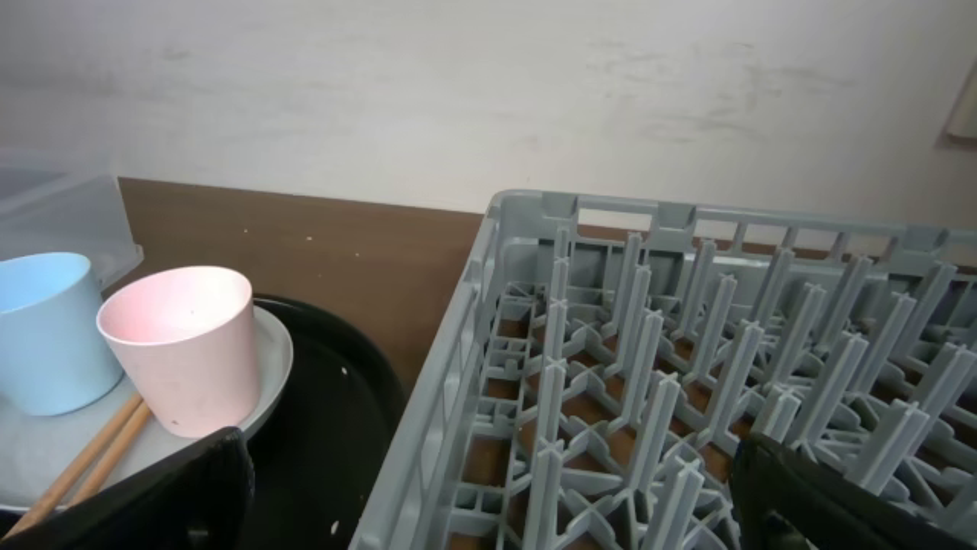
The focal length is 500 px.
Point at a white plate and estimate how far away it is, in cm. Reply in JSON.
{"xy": [41, 440], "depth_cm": 30.0}
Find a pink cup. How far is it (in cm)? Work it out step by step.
Position in the image: (177, 320)
Edge pixels: (171, 271), (185, 436)
Apparent span = sqrt((185 - 171)^2 + (436 - 271)^2) = 166 px
Actual span ≈ 10.0 cm
Distance from the camera = focal length * actual span / apparent span = 500 * 10.0 / 166 = 30.1 cm
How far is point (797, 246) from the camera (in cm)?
58.7
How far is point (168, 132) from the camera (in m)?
0.696
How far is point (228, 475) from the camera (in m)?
0.087
